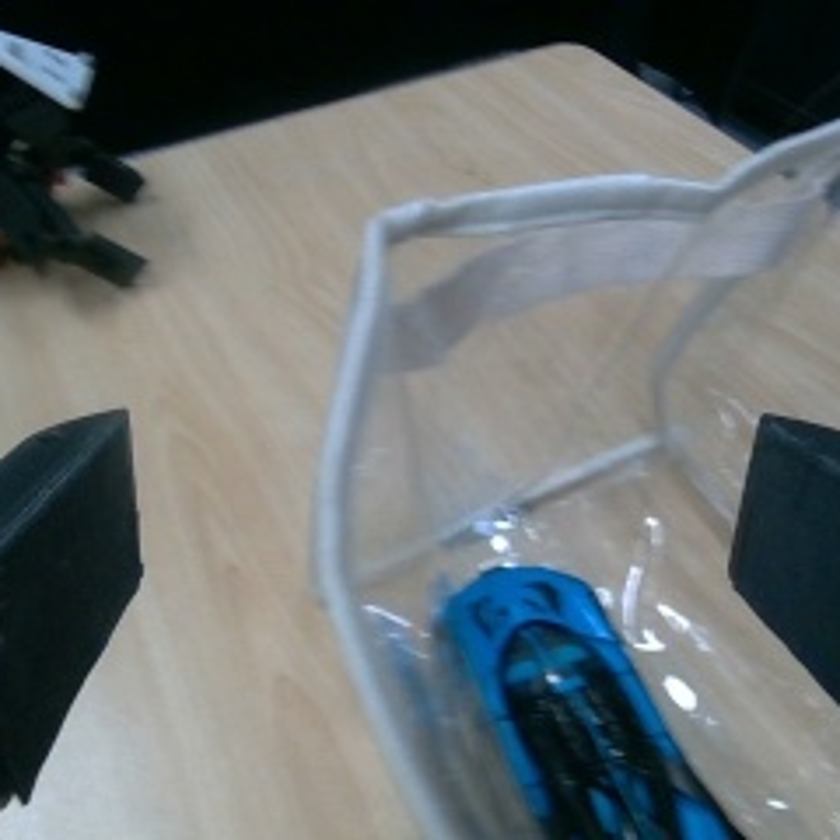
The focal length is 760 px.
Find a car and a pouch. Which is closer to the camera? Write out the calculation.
Car: at (572, 712), depth ≈ 28.0 cm
Pouch: at (596, 404), depth ≈ 41.7 cm
Compare the depths: 28.0 < 41.7
Closer to the camera: car
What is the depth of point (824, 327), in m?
0.452
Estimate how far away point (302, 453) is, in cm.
40.0
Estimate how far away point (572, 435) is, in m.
0.403
